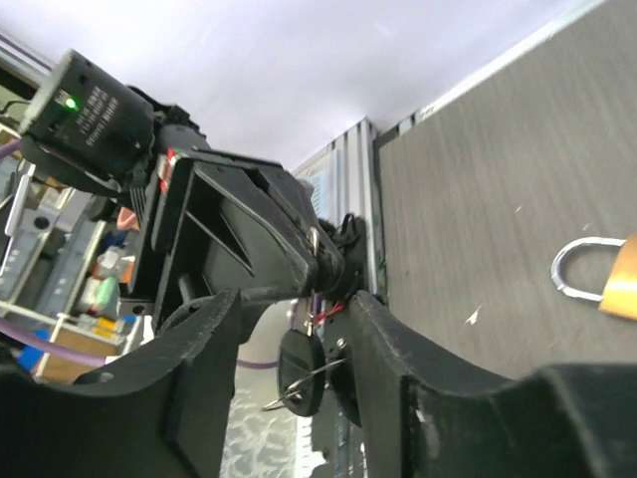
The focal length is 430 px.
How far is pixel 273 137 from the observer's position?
783mm

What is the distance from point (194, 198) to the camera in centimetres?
18.6

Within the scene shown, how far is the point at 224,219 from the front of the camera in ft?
0.609

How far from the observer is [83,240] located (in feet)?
12.408

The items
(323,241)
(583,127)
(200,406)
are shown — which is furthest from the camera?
(583,127)

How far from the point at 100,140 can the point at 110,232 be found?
423.1cm

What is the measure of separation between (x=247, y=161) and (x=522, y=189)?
0.347 metres

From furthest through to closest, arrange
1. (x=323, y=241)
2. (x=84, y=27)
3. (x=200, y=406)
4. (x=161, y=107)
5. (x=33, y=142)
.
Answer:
(x=84, y=27) → (x=161, y=107) → (x=33, y=142) → (x=323, y=241) → (x=200, y=406)

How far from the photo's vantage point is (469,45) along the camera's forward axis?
63.7 cm

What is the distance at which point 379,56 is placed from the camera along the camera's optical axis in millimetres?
654

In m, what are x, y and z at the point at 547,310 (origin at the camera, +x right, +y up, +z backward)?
(0.198, -0.062, -0.377)

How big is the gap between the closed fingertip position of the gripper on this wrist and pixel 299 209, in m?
0.040

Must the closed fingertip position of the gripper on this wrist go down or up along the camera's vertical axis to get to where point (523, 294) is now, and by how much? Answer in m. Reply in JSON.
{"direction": "down", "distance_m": 0.031}

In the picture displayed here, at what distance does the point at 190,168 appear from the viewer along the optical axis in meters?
0.184

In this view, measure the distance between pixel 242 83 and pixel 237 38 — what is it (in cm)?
7.6

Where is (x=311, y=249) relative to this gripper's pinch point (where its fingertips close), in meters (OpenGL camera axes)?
(0.006, 0.016, 0.000)

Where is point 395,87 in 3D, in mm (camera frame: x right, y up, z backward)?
(123, 243, -697)

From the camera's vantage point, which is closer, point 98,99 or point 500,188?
point 98,99

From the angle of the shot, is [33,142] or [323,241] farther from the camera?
[33,142]

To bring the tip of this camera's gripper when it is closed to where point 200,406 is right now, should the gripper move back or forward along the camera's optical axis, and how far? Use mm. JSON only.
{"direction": "back", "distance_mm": 58}

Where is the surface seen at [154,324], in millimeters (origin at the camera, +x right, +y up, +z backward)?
(-84, -44, -216)

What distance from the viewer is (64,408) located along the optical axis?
0.143ft

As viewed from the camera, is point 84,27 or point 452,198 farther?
point 84,27

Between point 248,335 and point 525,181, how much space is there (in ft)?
1.163

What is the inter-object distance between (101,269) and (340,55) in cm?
369.6

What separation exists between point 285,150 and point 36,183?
42.8 cm

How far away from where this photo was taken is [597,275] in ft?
1.184
